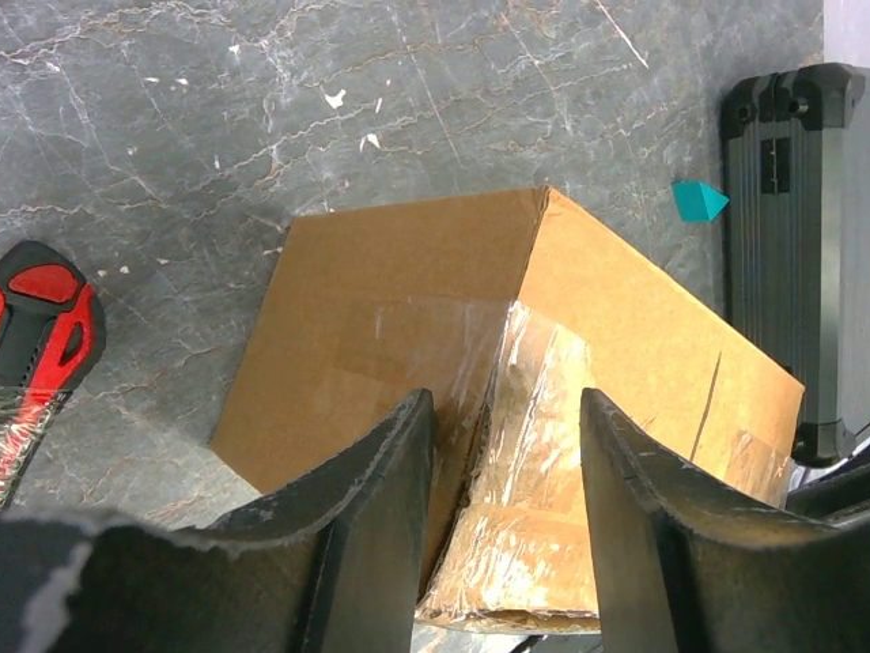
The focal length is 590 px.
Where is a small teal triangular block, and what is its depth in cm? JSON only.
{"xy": [702, 203], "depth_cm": 45.9}
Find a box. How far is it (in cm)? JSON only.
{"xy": [477, 298], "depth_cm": 15.7}
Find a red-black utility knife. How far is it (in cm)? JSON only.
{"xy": [22, 346], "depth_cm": 19.5}
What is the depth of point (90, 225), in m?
0.215
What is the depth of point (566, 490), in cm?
16.2
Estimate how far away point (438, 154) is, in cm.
31.5
